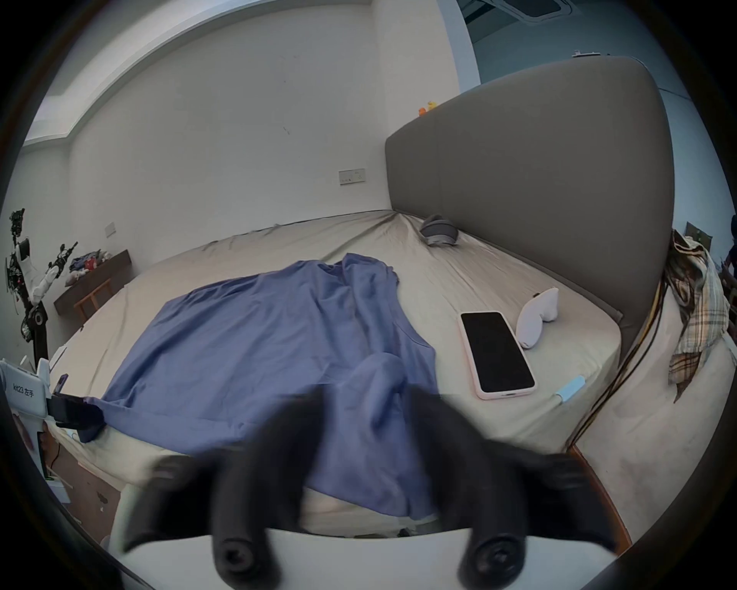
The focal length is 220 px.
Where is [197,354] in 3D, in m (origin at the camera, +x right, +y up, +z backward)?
(-0.301, -0.104, -0.297)

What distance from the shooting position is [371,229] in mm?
883

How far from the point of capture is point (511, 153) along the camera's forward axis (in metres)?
0.386

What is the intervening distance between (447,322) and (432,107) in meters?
0.899

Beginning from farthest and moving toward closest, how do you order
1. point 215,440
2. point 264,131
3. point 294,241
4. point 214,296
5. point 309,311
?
point 264,131 → point 294,241 → point 214,296 → point 309,311 → point 215,440

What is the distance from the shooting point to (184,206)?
112.5 cm

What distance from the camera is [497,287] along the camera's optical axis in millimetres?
386

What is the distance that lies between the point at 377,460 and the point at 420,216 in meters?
1.055

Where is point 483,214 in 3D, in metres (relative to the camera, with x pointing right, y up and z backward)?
(0.349, 0.247, -0.573)

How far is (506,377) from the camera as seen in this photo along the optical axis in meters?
0.205

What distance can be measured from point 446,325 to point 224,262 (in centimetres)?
88.6

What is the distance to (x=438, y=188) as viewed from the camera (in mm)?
780

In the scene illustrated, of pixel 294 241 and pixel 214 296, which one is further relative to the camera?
pixel 294 241

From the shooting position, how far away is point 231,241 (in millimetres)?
1178

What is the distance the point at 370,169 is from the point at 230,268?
1.135m

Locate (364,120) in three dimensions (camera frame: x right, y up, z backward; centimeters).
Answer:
(-3.1, 118.9, -116.8)

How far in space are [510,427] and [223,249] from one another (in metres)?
1.315

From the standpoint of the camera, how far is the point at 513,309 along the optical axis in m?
0.319

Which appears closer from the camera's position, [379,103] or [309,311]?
[309,311]

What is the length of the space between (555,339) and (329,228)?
0.999 meters

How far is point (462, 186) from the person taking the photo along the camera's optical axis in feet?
2.061

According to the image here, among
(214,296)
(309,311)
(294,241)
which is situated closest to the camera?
(309,311)

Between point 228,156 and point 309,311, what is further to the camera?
point 228,156
